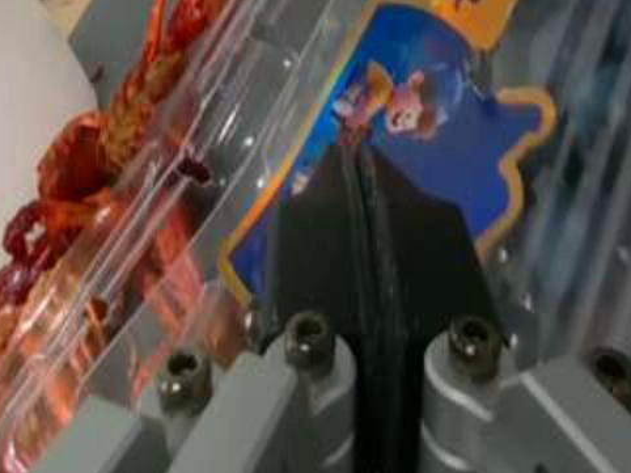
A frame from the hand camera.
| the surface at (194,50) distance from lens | 271 mm |
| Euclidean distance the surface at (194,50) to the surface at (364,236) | 179 mm |
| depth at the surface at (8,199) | 276 mm |
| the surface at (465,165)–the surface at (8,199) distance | 220 mm |
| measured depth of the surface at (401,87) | 138 mm |
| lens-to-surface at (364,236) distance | 114 mm |
